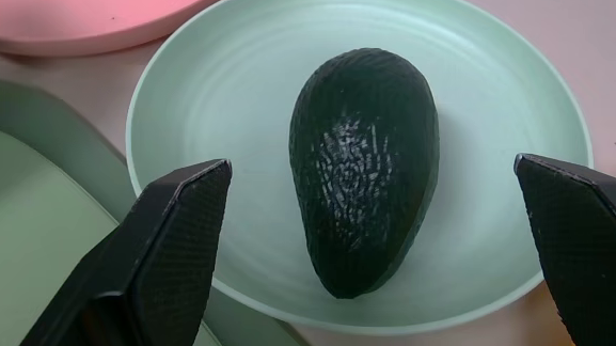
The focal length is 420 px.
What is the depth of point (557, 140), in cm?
18.8
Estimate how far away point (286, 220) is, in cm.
16.8
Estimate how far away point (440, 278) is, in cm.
15.2
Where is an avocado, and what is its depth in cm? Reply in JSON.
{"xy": [364, 167], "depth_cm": 13.8}
